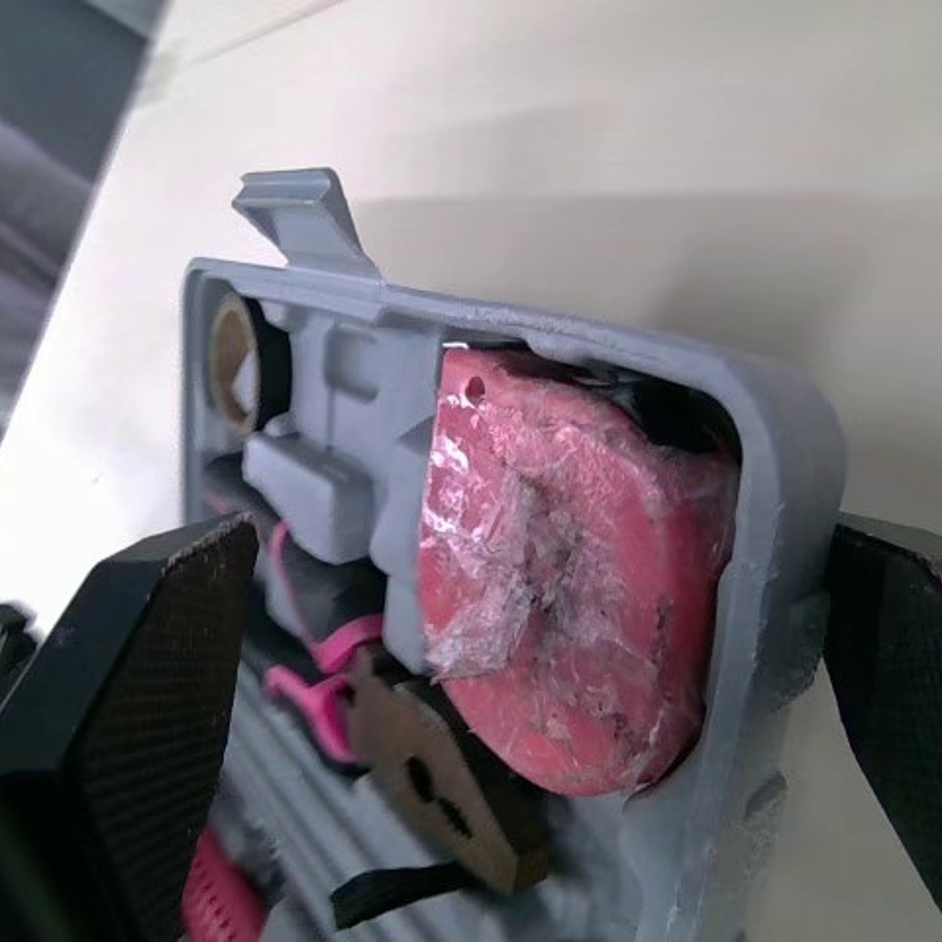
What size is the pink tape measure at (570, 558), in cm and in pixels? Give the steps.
True size ≈ 5.4 cm
Endpoints: (537, 783), (598, 379)
Size in pixels = √((598 − 537)² + (783 − 379)²) = 409 px
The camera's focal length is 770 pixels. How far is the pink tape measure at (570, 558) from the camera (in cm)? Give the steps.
Depth = focal length × true size ÷ size in pixels = 770 × 5.4 ÷ 409 = 10.2 cm
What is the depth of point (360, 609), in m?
0.174
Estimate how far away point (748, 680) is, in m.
0.081
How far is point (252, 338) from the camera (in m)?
0.206
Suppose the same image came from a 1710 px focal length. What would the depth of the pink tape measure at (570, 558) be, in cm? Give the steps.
Depth = focal length × true size ÷ size in pixels = 1710 × 5.4 ÷ 409 = 22.6 cm
